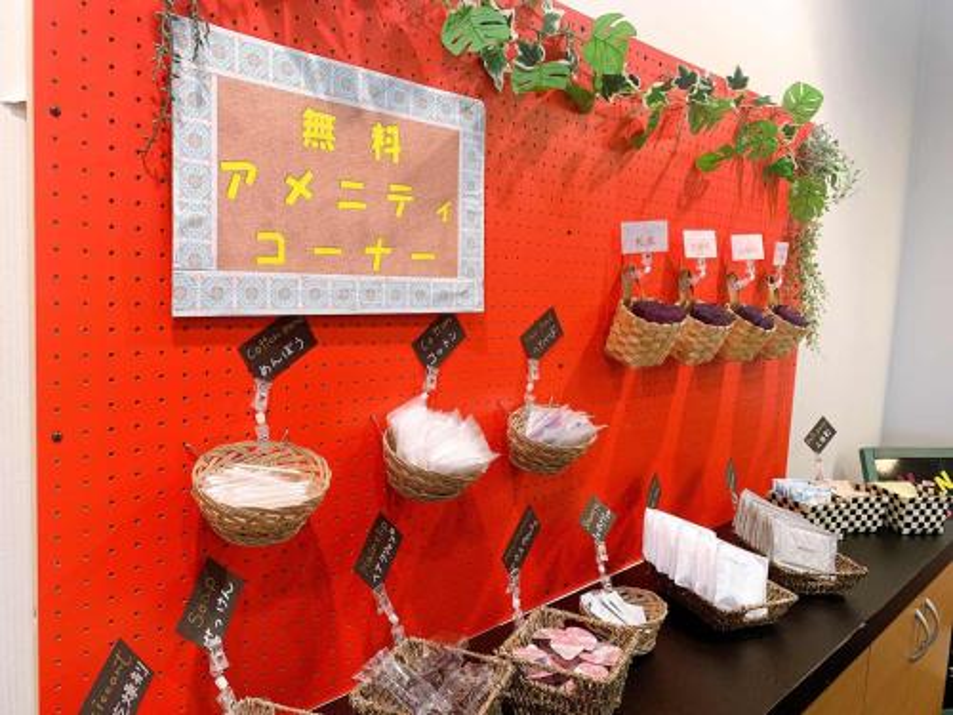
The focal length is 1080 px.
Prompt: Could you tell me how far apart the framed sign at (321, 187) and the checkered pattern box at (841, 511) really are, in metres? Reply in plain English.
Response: Straight-line distance, the framed sign at (321, 187) to the checkered pattern box at (841, 511): 1.4 m.

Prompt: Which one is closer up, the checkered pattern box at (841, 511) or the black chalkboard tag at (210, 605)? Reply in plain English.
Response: For the checkered pattern box at (841, 511) versus the black chalkboard tag at (210, 605), closer to the camera is the black chalkboard tag.

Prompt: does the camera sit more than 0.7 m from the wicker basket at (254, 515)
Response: yes

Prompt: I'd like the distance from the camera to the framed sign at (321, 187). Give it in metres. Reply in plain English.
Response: The z-distance from the camera to the framed sign at (321, 187) is 1.3 m.

